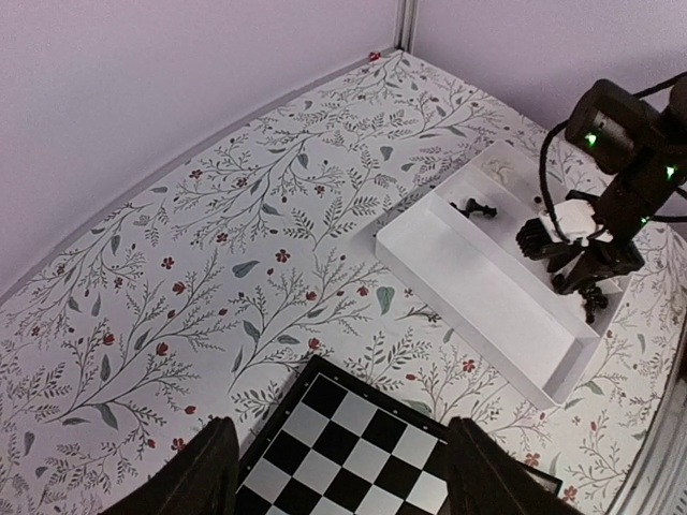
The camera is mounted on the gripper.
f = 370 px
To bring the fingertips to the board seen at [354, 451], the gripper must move 1.2 cm right, 19.5 cm down and 12.4 cm forward.
